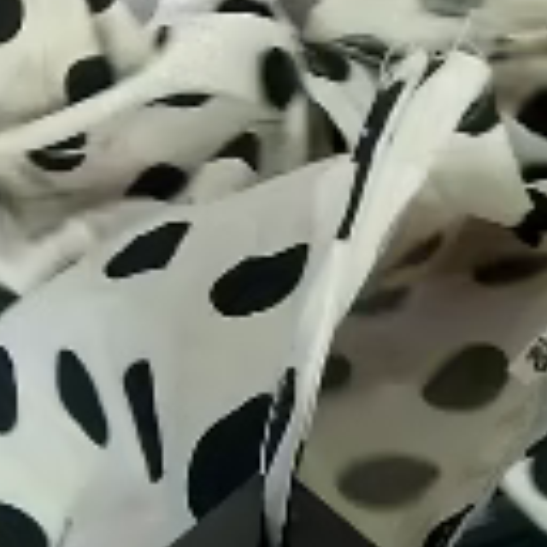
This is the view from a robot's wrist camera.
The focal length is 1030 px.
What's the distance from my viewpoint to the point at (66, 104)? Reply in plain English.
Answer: 41.6 cm, roughly.
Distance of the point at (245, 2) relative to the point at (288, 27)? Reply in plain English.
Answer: They're about 2.2 cm apart.
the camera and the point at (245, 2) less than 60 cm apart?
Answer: yes
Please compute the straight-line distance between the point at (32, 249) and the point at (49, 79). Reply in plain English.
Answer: Just about 7.3 cm.
